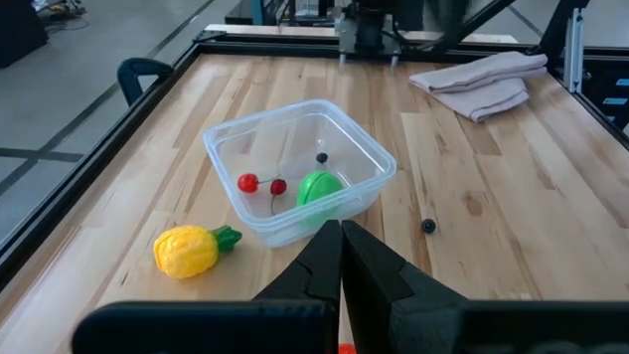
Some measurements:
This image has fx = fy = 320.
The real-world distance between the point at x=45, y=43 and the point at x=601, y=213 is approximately 4509 mm.
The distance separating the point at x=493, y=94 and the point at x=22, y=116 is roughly 2943 mm.
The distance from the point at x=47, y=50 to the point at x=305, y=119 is 3945 mm.
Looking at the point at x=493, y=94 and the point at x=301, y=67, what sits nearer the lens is the point at x=493, y=94.
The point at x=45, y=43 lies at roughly 3313 mm from the camera.
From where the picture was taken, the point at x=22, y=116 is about 2267 mm away.
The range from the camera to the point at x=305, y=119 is 431 mm.
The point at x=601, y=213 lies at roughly 367 mm from the camera.
